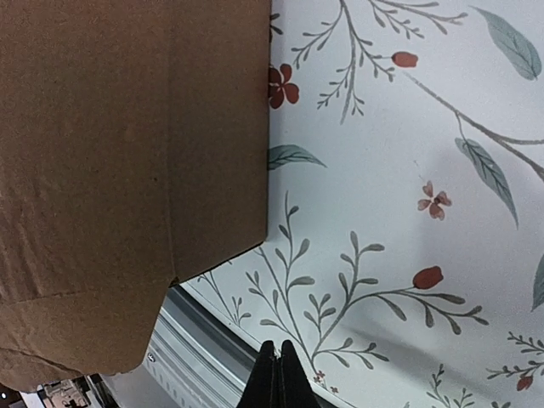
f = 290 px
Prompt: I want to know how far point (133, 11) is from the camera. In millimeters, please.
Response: about 60 mm

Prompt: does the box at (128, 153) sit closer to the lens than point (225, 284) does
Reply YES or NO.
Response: YES

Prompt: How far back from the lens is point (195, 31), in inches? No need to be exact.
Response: about 3 in

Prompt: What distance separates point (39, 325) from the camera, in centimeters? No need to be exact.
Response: about 6 cm

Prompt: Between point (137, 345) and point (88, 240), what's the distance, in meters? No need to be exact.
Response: about 0.05 m

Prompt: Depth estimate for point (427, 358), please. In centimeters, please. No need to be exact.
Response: about 9 cm

